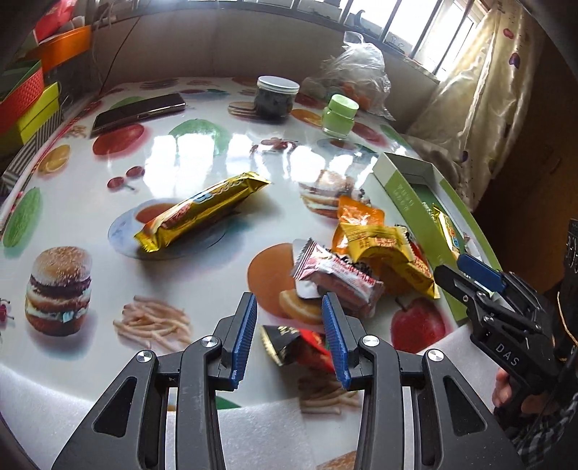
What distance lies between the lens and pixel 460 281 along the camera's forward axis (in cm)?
13.2

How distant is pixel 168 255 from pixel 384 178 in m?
0.278

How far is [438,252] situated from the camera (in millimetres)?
215

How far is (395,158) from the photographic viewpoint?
11.51 inches

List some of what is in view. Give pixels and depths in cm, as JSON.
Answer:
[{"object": "small red packet", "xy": [307, 349], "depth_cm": 12.6}, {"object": "long gold bar", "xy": [200, 213], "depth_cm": 16.9}, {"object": "phone", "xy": [139, 112], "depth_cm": 24.5}]

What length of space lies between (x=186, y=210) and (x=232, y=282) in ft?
0.214

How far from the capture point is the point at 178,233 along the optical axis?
157mm

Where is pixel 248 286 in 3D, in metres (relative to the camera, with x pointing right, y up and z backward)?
(-0.029, -0.032, -0.163)

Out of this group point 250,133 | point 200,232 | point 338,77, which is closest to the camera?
point 200,232

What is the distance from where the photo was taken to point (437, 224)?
26.5 centimetres

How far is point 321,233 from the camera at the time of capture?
210 millimetres

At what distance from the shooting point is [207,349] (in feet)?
0.237

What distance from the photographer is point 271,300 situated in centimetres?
16.1

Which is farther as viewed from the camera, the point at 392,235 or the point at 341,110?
the point at 341,110

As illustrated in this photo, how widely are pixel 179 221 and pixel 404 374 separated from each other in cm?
16.7

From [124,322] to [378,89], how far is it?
59.4 cm

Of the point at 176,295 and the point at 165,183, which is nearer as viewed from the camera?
the point at 176,295

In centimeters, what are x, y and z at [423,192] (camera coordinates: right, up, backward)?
(23.1, 8.6, -32.0)
